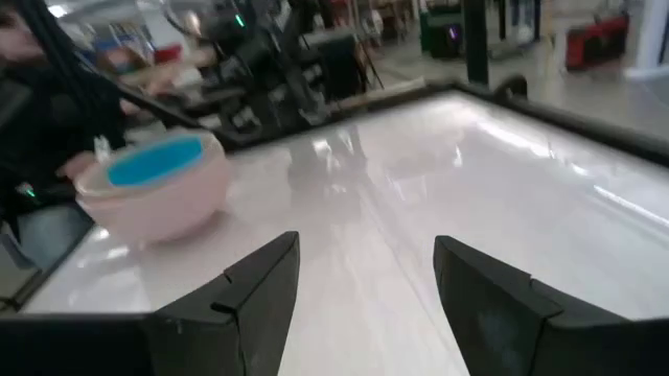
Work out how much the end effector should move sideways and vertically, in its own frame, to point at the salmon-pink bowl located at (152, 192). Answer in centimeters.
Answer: 21.4 centimeters left, 7.9 centimeters down
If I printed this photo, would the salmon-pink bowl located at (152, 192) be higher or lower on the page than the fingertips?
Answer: higher
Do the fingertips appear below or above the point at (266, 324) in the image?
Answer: above
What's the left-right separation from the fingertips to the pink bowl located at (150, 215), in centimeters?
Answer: 22.2 centimeters left
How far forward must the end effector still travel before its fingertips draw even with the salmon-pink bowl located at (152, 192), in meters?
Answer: 0.253 meters
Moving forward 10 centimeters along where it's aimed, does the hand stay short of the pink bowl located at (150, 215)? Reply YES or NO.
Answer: YES
